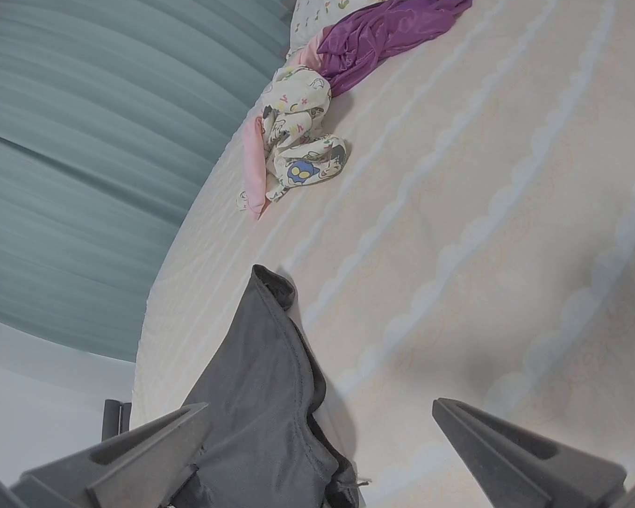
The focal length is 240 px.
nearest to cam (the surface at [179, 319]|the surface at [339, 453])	surface at [339, 453]
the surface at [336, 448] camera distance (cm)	14.3
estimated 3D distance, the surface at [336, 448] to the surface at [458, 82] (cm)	35.1
